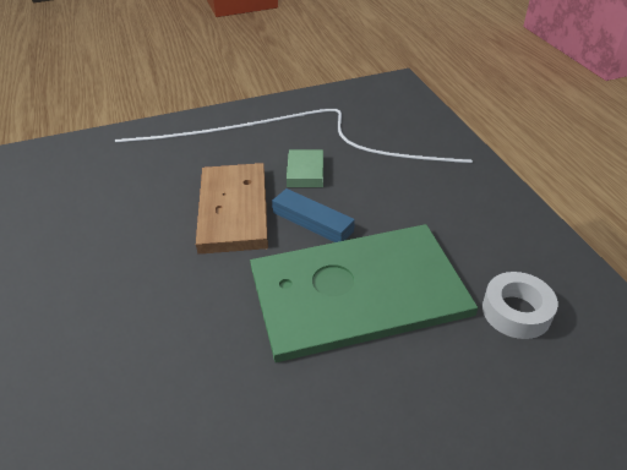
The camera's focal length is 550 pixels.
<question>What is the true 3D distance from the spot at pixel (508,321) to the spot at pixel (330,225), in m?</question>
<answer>About 0.178m</answer>
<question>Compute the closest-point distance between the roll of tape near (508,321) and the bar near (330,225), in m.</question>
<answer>About 0.136m</answer>
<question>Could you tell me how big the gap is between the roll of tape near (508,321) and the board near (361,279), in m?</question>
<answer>About 0.007m</answer>
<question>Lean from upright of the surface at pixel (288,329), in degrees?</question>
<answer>About 90 degrees</answer>
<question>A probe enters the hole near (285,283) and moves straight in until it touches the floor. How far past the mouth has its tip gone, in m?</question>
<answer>About 0.004m</answer>
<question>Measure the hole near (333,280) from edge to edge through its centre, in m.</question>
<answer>About 0.036m</answer>
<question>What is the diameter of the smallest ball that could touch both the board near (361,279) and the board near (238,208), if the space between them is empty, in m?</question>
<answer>About 0.020m</answer>
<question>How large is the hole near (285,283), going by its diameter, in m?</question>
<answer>About 0.011m</answer>
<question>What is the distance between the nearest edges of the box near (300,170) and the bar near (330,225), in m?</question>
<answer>About 0.021m</answer>
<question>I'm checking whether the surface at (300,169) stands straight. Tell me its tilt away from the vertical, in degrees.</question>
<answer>About 90 degrees</answer>
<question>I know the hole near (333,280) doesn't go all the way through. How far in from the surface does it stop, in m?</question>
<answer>About 0.003m</answer>
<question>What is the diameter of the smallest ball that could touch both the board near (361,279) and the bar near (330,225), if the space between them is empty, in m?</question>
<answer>About 0.005m</answer>
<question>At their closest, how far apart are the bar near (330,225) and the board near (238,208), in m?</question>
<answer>About 0.007m</answer>
